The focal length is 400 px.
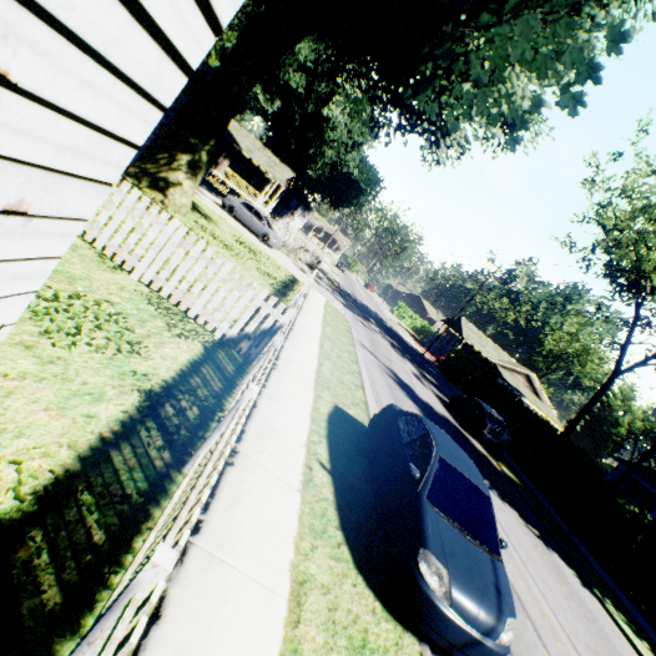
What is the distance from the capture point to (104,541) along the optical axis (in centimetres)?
353

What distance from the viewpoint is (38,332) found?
16.9 feet

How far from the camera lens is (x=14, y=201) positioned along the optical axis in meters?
1.62

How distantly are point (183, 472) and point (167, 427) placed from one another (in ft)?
2.38

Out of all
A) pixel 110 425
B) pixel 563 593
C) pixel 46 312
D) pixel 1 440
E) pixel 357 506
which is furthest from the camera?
pixel 563 593

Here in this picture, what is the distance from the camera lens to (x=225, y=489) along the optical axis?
16.0ft

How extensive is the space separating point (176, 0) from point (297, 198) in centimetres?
6287

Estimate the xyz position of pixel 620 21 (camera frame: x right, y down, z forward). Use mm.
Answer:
(5346, -5593, 6787)

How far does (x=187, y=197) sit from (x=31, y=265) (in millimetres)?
16001

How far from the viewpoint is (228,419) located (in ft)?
15.4

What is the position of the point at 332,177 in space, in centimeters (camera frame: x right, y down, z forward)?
(74, -1991, 5225)

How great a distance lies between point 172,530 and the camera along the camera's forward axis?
2.63 meters

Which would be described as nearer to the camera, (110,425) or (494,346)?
(110,425)

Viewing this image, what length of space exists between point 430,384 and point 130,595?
25.7 m

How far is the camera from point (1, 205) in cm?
158

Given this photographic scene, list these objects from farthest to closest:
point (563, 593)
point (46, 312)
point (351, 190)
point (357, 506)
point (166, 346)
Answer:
point (351, 190), point (563, 593), point (166, 346), point (357, 506), point (46, 312)

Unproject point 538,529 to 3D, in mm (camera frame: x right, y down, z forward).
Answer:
(7480, 7116, 13843)

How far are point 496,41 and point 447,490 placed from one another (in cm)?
932

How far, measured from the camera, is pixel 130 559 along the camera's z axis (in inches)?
140

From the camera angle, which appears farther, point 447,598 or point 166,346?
point 166,346

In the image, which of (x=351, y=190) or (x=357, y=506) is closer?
(x=357, y=506)

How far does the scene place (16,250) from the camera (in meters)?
1.84

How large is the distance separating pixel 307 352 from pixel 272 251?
56.5 feet
